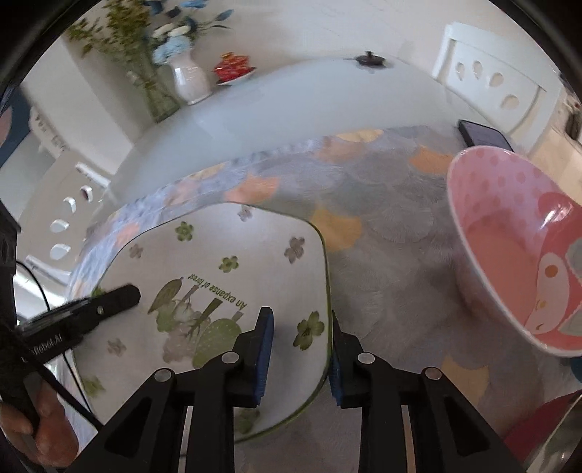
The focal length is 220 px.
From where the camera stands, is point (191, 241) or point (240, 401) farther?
point (191, 241)

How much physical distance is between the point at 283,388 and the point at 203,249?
4.98 inches

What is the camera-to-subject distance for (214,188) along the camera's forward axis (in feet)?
0.749

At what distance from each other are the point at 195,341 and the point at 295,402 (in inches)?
3.46

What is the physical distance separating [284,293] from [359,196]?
0.102 metres

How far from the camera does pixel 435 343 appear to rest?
0.357 feet

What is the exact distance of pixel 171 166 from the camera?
0.972 ft

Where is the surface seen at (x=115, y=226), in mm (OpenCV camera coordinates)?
(-275, -50, 266)

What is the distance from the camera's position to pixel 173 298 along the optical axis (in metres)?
0.158

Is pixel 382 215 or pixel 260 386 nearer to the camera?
pixel 260 386

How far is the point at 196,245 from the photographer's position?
6.92 inches

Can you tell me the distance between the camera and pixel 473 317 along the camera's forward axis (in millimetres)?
107

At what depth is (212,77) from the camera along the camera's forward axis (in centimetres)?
43.8

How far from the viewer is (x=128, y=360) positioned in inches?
4.75

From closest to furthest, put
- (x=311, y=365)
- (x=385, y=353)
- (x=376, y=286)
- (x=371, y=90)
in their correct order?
(x=311, y=365), (x=385, y=353), (x=376, y=286), (x=371, y=90)

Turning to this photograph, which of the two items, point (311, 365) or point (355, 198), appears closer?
point (311, 365)

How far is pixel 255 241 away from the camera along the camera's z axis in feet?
0.542

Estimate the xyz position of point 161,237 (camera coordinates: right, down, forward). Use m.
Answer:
(-0.117, -0.019, 0.176)

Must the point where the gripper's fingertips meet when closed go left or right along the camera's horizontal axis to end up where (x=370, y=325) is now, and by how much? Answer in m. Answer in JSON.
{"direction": "right", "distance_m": 0.046}

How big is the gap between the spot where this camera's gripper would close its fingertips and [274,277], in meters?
0.032

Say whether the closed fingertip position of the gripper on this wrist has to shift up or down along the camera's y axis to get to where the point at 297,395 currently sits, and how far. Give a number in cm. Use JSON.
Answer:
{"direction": "down", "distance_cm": 2.6}

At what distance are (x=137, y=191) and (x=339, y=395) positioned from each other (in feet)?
1.289

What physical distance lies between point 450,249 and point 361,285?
75mm

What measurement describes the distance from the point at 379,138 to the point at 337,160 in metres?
0.062

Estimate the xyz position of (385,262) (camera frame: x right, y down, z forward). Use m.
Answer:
(0.062, 0.003, 0.143)

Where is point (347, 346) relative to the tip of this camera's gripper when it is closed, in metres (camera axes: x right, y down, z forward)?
(0.022, 0.000, -0.042)

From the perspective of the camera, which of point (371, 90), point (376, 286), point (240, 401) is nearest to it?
point (240, 401)
